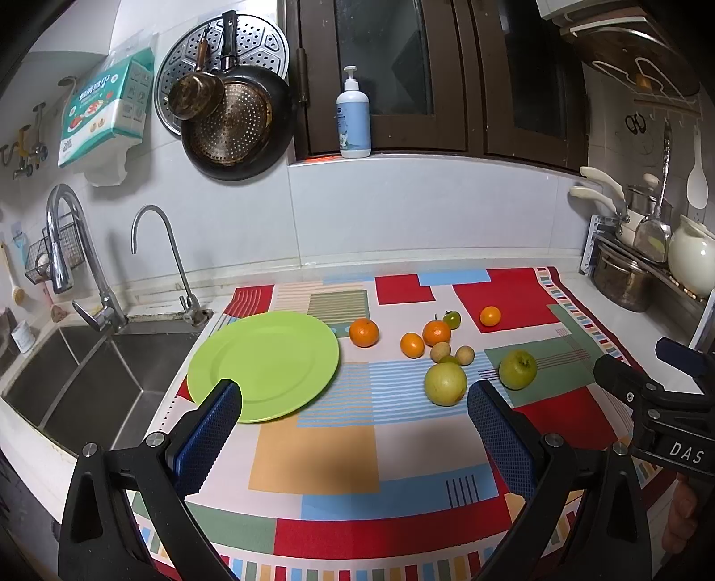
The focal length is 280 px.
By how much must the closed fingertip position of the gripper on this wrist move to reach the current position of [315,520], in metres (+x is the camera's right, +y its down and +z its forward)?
(-0.034, 0.156, 0.055)

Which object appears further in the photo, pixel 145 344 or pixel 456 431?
pixel 145 344

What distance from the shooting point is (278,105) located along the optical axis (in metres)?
0.36

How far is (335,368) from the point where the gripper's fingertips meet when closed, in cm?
20.5

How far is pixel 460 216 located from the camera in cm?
50.7

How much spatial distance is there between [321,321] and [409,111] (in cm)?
45.6

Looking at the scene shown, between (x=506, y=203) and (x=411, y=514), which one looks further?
(x=506, y=203)

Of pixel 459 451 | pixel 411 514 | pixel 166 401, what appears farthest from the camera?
pixel 166 401

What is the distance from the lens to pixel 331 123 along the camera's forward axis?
1.517ft

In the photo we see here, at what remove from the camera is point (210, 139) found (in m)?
0.37

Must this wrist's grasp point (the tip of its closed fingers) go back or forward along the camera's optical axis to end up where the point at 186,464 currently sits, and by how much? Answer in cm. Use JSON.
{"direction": "back", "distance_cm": 7.2}

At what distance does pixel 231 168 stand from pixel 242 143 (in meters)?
0.05

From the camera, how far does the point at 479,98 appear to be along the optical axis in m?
0.42

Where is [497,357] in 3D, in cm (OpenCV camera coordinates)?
(20.2, 7.6, 34.6)

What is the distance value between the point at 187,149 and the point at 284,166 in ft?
0.64

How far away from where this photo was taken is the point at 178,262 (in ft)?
1.42

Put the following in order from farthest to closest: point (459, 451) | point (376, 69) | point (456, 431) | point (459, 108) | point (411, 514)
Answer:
1. point (459, 108)
2. point (376, 69)
3. point (456, 431)
4. point (459, 451)
5. point (411, 514)

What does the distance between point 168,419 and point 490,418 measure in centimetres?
34.6

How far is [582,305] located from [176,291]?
2.979ft

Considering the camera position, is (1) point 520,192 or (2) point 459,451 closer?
(2) point 459,451

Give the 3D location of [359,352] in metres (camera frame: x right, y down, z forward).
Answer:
(0.007, 0.069, 0.380)

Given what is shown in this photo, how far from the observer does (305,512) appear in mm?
192

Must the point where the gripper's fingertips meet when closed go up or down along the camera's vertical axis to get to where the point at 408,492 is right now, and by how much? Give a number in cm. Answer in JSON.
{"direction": "down", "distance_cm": 13.8}

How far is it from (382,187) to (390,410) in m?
0.38

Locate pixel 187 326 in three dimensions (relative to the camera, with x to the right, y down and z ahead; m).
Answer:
(-0.348, 0.048, 0.494)

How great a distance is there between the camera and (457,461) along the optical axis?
227 mm

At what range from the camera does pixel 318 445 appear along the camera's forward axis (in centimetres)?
25.7
